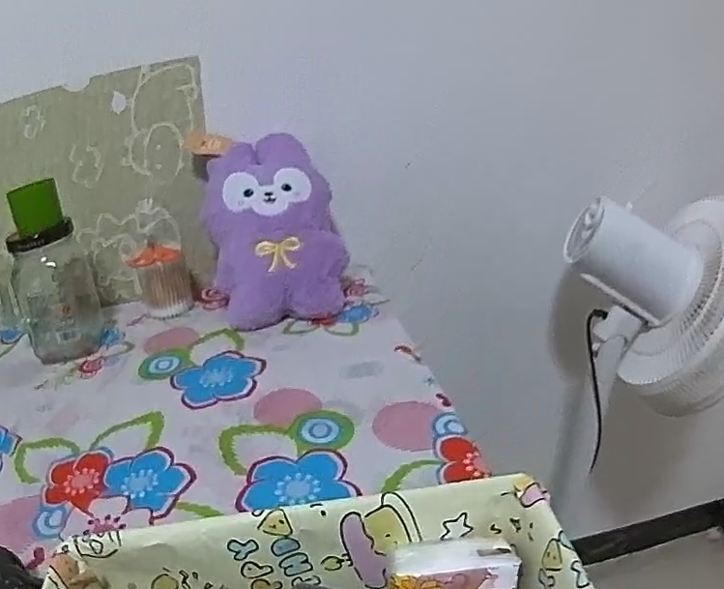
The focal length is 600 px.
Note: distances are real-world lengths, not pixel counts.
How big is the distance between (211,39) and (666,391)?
64.6 centimetres

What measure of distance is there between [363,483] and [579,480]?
762mm

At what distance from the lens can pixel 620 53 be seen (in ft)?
2.37

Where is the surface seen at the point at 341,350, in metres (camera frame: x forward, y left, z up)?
(0.539, 0.018, -0.051)

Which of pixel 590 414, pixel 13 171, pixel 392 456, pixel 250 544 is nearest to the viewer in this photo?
pixel 250 544

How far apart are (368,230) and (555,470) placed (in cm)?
54.1

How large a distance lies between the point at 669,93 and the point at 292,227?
589 mm

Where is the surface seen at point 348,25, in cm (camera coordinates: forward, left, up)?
(65.0, 0.8, 31.9)

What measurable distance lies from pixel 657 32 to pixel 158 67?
65.4 cm

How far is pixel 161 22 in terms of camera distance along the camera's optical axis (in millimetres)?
603

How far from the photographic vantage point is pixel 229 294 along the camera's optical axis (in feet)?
1.96

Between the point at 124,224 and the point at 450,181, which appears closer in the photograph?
the point at 124,224

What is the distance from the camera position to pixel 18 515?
1.139 feet

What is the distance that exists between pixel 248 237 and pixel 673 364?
0.48m

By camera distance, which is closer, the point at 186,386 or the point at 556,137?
the point at 186,386

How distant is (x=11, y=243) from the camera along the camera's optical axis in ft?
1.70

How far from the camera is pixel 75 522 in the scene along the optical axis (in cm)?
34.0

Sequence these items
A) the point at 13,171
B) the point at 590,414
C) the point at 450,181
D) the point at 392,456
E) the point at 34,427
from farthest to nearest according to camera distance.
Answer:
the point at 590,414, the point at 450,181, the point at 13,171, the point at 34,427, the point at 392,456

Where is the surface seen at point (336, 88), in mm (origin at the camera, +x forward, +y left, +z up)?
(675, 24, 245)

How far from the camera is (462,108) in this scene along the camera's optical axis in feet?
2.34

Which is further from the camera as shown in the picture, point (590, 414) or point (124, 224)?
point (590, 414)

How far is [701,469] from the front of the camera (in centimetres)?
107.9

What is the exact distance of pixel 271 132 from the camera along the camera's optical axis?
0.68 m
